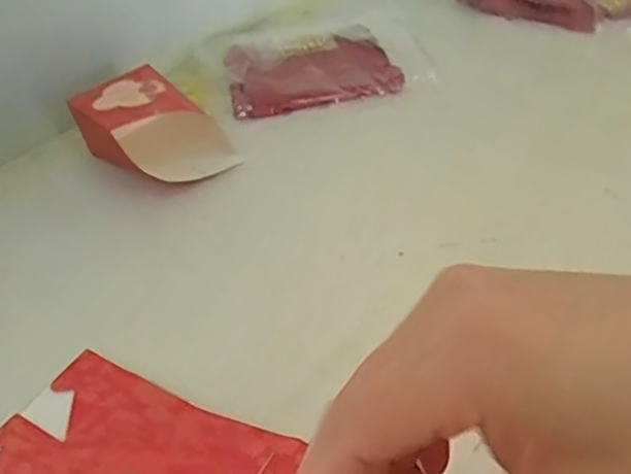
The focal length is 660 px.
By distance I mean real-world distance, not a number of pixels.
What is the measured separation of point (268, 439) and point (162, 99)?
36.2cm

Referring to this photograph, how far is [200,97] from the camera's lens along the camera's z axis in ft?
2.503

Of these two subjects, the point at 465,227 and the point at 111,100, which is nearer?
the point at 465,227

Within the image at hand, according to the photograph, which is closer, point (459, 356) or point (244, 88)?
point (459, 356)

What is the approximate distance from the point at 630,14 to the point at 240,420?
0.700 m

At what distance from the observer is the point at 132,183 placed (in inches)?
26.51

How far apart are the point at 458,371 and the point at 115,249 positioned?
513mm

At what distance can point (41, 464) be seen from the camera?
421 mm

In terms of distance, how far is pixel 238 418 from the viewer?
439mm

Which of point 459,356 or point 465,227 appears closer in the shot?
point 459,356

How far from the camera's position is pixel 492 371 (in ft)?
0.474

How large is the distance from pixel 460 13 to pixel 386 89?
0.218 metres

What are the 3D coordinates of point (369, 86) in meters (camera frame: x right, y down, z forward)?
(0.061, -0.171, 0.740)

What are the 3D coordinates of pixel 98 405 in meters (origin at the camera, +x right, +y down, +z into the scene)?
(-0.150, 0.117, 0.453)

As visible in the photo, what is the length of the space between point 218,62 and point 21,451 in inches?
21.61

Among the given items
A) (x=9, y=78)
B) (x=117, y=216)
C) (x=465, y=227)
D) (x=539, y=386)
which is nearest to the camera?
(x=539, y=386)

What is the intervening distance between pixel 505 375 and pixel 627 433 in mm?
32

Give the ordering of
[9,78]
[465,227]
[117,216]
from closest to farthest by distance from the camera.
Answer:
[465,227] → [117,216] → [9,78]

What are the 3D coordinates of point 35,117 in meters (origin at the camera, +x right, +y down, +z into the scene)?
(-0.313, -0.133, 0.734)

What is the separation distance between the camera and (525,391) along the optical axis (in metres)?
0.144

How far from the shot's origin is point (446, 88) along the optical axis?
743 mm

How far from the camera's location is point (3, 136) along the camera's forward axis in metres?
0.718

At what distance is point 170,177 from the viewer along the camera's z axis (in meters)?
0.638
